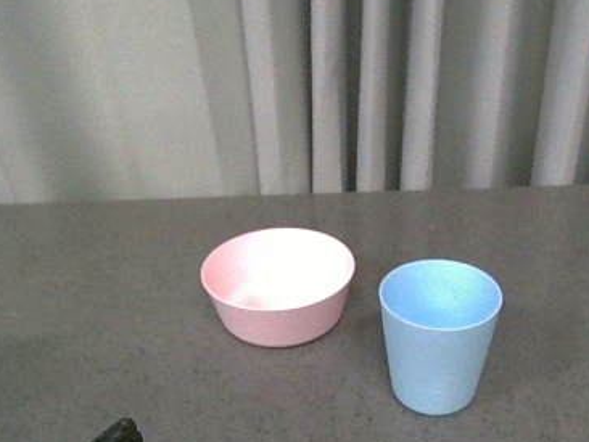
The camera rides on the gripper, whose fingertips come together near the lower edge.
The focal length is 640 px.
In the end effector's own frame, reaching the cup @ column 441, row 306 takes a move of 5.4 centimeters to the right, 16.4 centimeters down and 30.7 centimeters forward.
